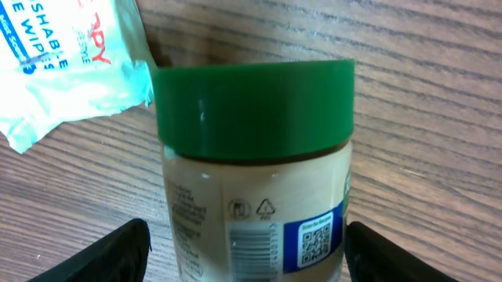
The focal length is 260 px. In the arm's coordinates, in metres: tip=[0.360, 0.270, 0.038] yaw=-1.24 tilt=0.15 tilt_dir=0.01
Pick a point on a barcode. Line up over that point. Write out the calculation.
Barcode: pixel (255, 238)
Where the gripper would land: (245, 182)
Error right in the picture ≈ 0.001 m
Error up in the picture ≈ 0.015 m (measured parallel to the ground, though from here the point appears below the landing spot)
Picture right, in the arm's axes = (cos(yaw), sin(yaw)) = (cos(-1.24), sin(-1.24)) = (0.325, -0.946)
Picture up, in the arm's axes = (-sin(yaw), cos(yaw)) = (0.946, 0.325)
Move = error right * picture right + error up * picture up = 0.001 * (0.325, -0.946) + 0.015 * (0.946, 0.325) = (0.015, 0.004) m
Target = tip + move = (0.360, 0.270) + (0.015, 0.004) = (0.375, 0.274) m
Distance to move = sqrt(0.015^2 + 0.004^2) = 0.016 m
Lined up before moving (within 0.02 m)? 0.016 < 0.02, so yes
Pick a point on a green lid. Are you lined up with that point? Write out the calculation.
Green lid: pixel (259, 112)
Where the gripper would land: (245, 182)
Error right in the picture ≈ 0.002 m
Error up in the picture ≈ 0.049 m
Picture right, in the arm's axes = (cos(yaw), sin(yaw)) = (cos(-1.24), sin(-1.24)) = (0.325, -0.946)
Picture up, in the arm's axes = (-sin(yaw), cos(yaw)) = (0.946, 0.325)
Move = error right * picture right + error up * picture up = 0.002 * (0.325, -0.946) + 0.049 * (0.946, 0.325) = (0.047, 0.014) m
Target = tip + move = (0.360, 0.270) + (0.047, 0.014) = (0.407, 0.284) m
Distance to move = sqrt(0.047^2 + 0.014^2) = 0.049 m
Lined up (within 0.02 m)? 0.049 >= 0.02, so no
